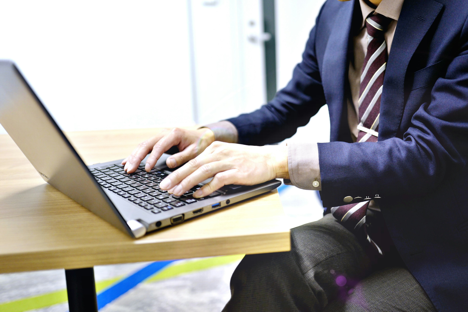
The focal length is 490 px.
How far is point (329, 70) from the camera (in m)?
1.048
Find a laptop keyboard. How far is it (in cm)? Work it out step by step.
Location: (148, 187)
Edge pixels: (90, 172), (241, 189)
Apparent size = √((241 - 90)² + (189 - 172)²) = 152 px
True size ≈ 23.7 cm
Depth = focal length · true size / apparent size = 490 · 23.7 / 152 = 76.4 cm
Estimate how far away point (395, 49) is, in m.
0.889
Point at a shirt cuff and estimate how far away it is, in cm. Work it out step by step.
Location: (303, 165)
Edge pixels: (300, 143), (306, 189)
Apparent size = √((306 - 300)² + (189 - 143)²) = 46 px
True size ≈ 7.7 cm
Depth = focal length · true size / apparent size = 490 · 7.7 / 46 = 82.0 cm
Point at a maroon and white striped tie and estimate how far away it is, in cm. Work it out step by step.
Location: (367, 116)
Edge pixels: (353, 232), (380, 15)
Apparent size = √((380 - 353)² + (232 - 15)²) = 219 px
True size ≈ 43.0 cm
Depth = focal length · true size / apparent size = 490 · 43.0 / 219 = 96.2 cm
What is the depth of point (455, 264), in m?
0.835
